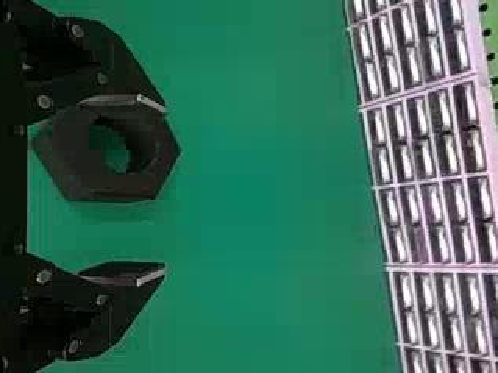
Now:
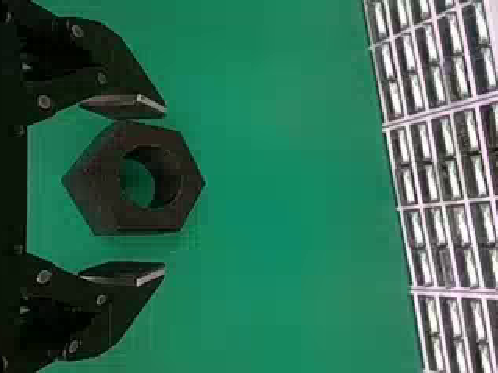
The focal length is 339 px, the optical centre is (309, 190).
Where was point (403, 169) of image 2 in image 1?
[379, 148]
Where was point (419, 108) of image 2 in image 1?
[394, 89]
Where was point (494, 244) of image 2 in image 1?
[465, 220]
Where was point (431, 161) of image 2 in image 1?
[406, 141]
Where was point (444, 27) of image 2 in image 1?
[419, 9]
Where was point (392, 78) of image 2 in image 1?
[369, 59]
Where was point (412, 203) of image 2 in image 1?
[388, 182]
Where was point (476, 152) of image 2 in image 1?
[449, 131]
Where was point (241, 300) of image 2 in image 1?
[219, 272]
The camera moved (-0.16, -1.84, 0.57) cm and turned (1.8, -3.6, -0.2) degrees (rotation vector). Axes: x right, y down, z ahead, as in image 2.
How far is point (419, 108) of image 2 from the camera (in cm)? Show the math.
In image 1: (394, 89)
Lens distortion: small
Corrected for the turn = (394, 89) rotated by (-1.8, 3.6, 0.2) degrees = (417, 99)
Shift in y = 99 − 108 = -9 px, too small to triangulate
Depth ≈ 62.3 cm
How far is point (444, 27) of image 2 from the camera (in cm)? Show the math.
In image 1: (419, 9)
Lens distortion: small
Corrected for the turn = (419, 9) rotated by (-1.8, 3.6, 0.2) degrees = (442, 19)
Shift in y = 19 − 27 = -8 px, too small to triangulate
Depth ≈ 58.6 cm
